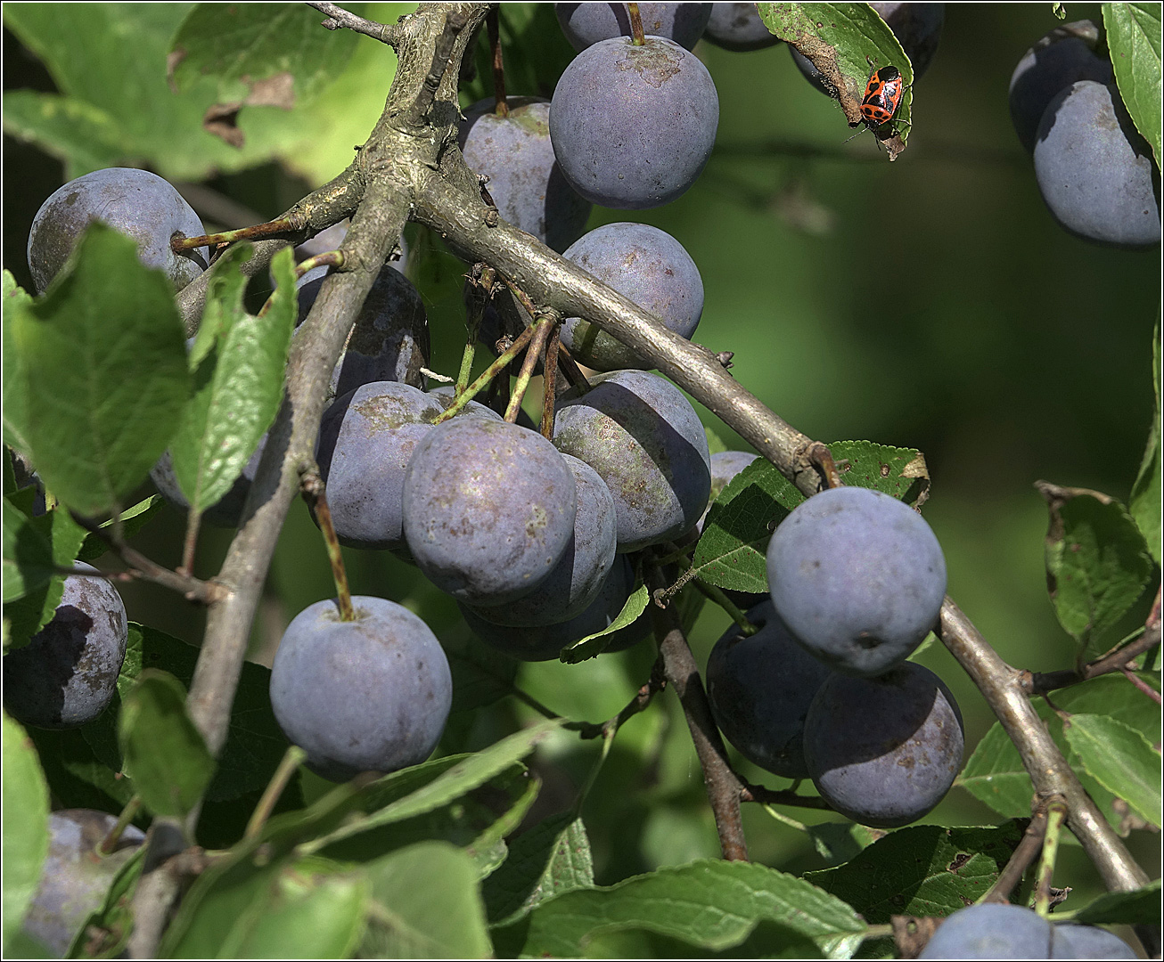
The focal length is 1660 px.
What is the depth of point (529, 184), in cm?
26.4
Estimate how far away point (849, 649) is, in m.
0.191
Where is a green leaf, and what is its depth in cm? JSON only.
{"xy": [102, 371], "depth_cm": 17.7}
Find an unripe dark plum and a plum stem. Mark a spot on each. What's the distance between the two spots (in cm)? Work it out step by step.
Unripe dark plum: at (856, 578), depth ≈ 18.7 cm
Plum stem: at (330, 539), depth ≈ 19.1 cm
Difference across the image ≈ 6.0 cm
Depth difference = 19.1 - 18.7 = 0.4 cm
Distance = √(difference across the image² + depth difference²) = √(6.0² + 0.4²) = 6.0 cm
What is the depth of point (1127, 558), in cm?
19.4
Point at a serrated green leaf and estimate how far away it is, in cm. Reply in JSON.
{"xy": [685, 911], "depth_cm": 19.4}
